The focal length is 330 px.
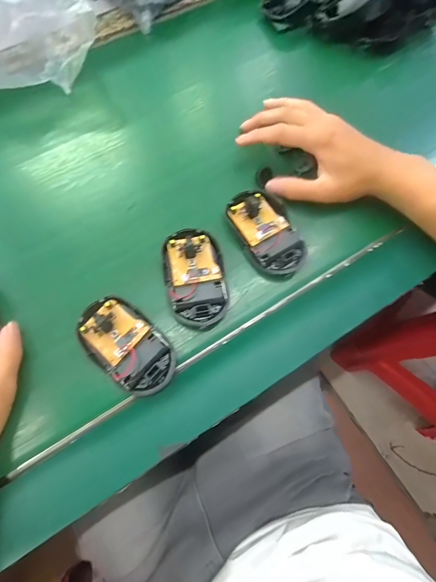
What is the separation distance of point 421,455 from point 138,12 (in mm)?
1269

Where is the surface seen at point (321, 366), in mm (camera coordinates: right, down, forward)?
(329, 241, 1095)

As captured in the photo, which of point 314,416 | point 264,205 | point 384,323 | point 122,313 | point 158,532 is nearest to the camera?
point 122,313

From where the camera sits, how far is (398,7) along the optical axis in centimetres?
44.5

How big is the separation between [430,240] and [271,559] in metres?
0.364

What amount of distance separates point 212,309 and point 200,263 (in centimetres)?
4.7

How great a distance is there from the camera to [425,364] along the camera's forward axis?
1100 millimetres

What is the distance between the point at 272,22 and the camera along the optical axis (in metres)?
0.434

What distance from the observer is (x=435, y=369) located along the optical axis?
108.0 cm

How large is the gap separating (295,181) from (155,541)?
1.406 ft

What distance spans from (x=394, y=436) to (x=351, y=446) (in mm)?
165

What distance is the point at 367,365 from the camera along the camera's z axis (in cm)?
96.6

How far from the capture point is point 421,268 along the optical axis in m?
0.342

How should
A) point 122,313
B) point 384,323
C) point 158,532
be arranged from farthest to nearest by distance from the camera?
point 384,323 > point 158,532 > point 122,313

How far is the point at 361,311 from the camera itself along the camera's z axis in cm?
33.6

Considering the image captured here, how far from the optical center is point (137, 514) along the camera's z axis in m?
0.380

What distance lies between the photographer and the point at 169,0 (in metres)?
0.415

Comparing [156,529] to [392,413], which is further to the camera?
[392,413]

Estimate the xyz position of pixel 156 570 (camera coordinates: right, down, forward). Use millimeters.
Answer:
(-70, 308, 364)

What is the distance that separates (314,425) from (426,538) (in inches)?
32.17

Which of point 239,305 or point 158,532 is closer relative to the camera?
point 239,305

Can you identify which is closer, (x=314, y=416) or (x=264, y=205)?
(x=264, y=205)

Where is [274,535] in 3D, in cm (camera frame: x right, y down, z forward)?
(6.0, 26.6, 36.9)
